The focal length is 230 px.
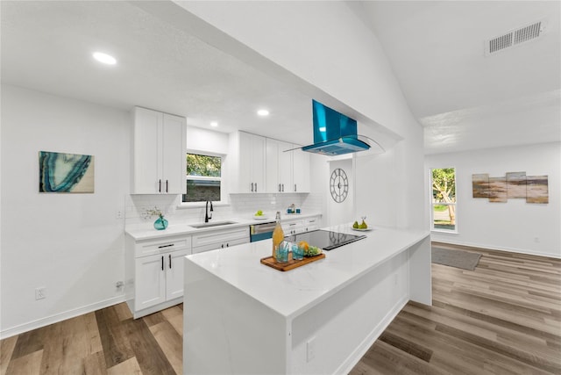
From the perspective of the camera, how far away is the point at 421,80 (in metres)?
2.42

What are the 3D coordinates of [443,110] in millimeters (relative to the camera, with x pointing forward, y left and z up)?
(2602, -1874, 884)

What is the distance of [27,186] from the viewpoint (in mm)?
2373

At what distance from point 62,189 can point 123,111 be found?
3.82ft

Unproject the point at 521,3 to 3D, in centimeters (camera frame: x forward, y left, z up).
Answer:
(167, -177, 135)

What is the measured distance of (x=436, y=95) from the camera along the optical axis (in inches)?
97.7

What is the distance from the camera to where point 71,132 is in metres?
2.63

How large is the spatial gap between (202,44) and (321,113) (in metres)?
1.13

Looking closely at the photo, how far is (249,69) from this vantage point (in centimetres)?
201

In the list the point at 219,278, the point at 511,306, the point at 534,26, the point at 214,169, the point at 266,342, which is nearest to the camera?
the point at 266,342

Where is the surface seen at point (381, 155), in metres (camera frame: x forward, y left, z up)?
(2.89, -1.29, 0.40)

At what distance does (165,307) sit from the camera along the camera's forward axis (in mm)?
2779

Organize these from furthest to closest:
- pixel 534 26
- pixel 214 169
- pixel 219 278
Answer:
pixel 214 169
pixel 534 26
pixel 219 278

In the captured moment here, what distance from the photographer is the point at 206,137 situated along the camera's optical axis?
3863mm

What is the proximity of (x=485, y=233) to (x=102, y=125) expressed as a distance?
7.71m

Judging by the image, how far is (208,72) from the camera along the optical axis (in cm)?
205

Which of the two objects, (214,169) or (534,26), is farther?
(214,169)

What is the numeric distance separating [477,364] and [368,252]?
133cm

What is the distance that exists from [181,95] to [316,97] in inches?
67.3

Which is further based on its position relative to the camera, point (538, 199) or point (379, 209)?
point (538, 199)

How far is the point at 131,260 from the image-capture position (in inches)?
105

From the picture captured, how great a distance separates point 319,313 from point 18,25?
2.71 meters

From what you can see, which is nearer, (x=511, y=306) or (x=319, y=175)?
(x=511, y=306)
